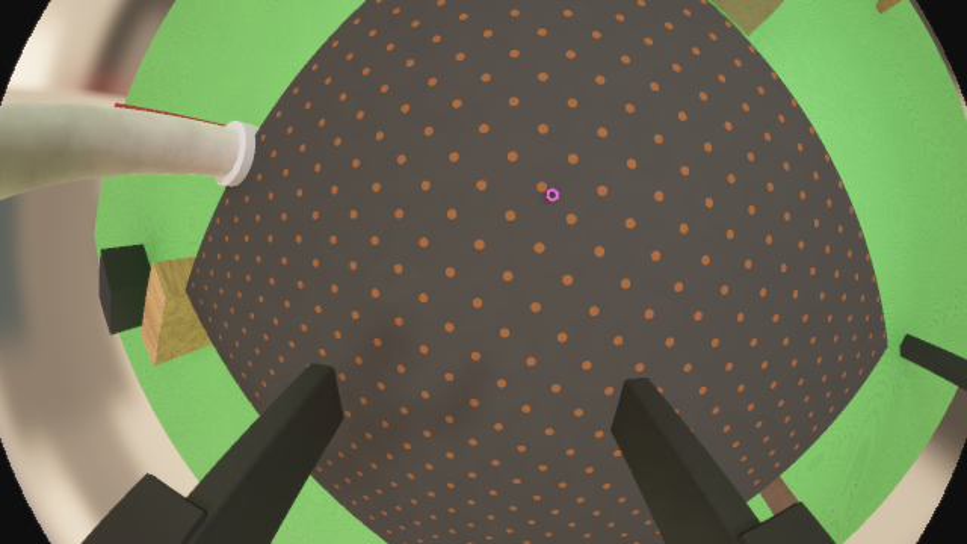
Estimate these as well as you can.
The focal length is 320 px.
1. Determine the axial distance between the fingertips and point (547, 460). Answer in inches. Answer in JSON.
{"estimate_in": 6.6}
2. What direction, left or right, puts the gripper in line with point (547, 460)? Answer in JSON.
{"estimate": "right"}
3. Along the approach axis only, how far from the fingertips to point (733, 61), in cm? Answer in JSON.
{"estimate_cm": 16.7}
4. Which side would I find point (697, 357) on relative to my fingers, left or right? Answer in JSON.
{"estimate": "right"}
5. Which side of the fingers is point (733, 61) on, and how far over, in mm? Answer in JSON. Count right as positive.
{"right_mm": 256}
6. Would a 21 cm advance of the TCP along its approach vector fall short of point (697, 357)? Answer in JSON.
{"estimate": false}
